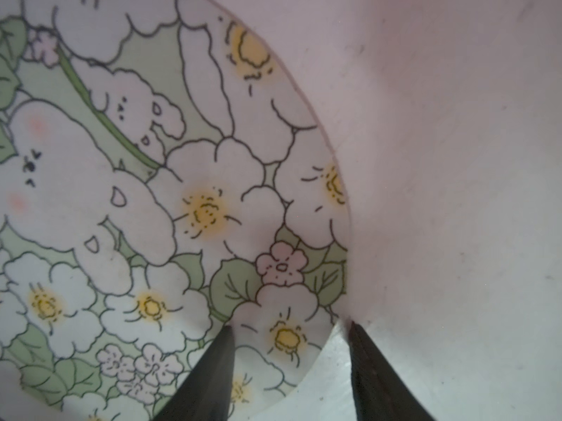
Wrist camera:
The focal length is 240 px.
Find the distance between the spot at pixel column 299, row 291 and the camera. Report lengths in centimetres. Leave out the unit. 9.4
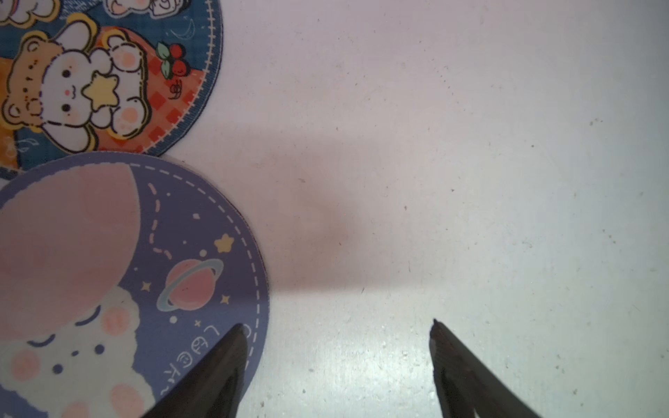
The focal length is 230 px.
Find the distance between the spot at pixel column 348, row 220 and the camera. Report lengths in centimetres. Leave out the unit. 15.5
